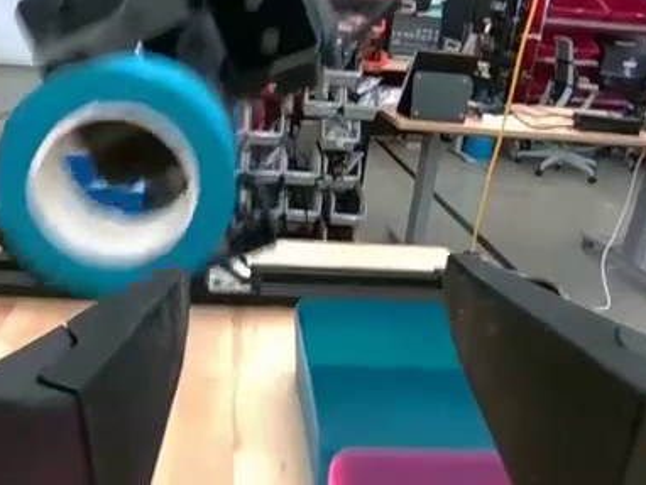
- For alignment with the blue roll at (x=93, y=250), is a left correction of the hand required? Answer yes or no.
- Yes.
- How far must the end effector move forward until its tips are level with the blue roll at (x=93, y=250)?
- 3.1 centimeters.
